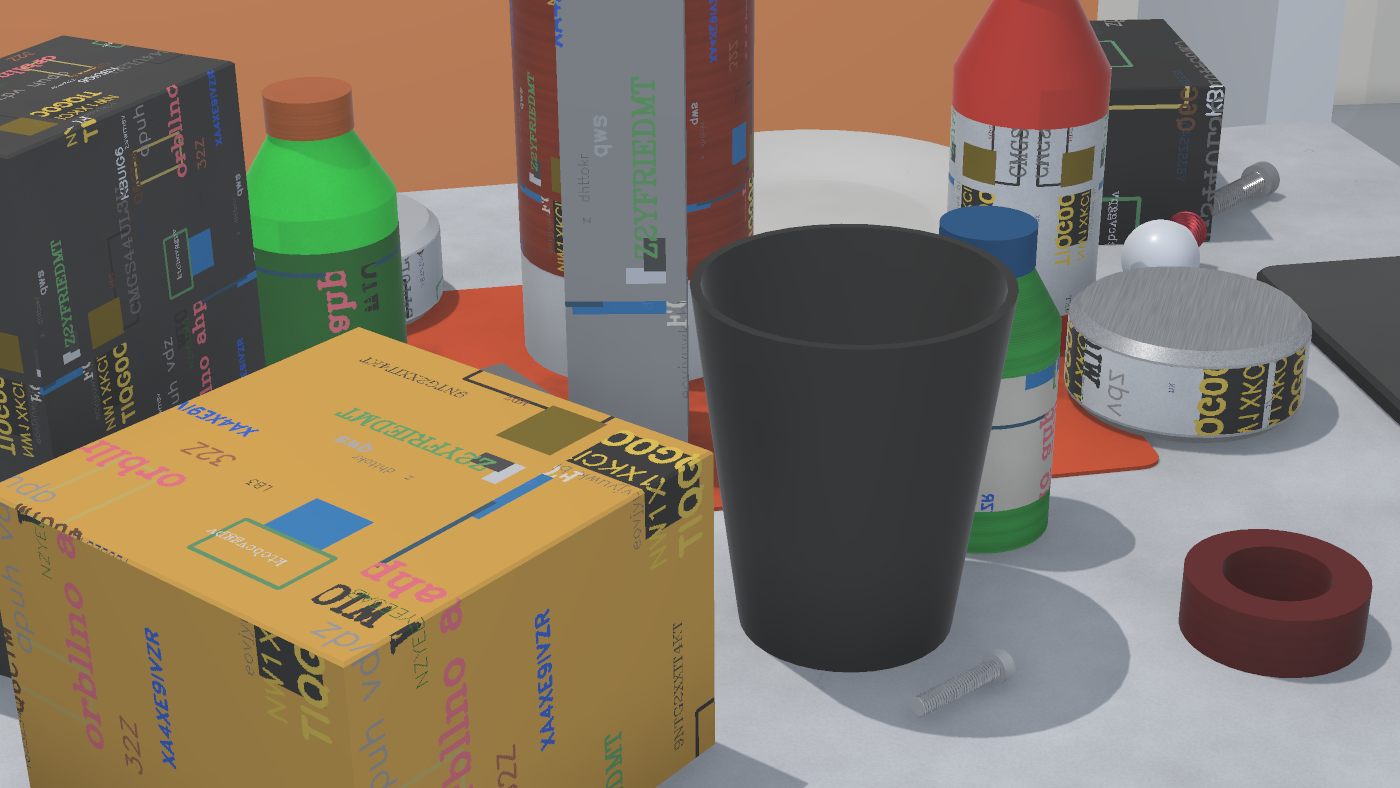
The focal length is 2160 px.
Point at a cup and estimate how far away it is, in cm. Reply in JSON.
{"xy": [850, 431], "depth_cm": 57.8}
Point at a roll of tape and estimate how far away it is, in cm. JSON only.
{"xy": [1274, 625], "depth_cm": 61.2}
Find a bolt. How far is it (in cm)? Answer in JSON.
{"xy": [1247, 186], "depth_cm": 95.8}
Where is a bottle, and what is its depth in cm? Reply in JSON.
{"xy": [321, 223], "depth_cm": 71.9}
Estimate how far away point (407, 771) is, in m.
0.488
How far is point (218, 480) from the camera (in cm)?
53.8
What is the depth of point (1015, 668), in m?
0.625
